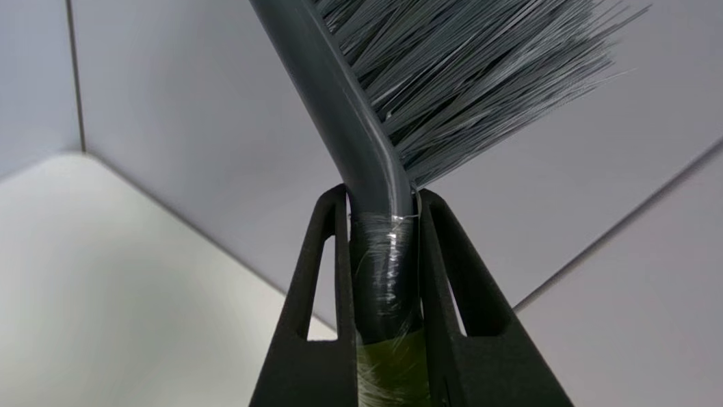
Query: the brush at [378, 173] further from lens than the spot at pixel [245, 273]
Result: no
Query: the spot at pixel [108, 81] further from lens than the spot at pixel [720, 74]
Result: yes
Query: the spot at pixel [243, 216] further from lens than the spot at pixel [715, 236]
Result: yes
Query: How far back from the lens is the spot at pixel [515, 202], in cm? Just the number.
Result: 32.0
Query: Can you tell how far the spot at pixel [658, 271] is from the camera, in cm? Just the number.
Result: 31.1
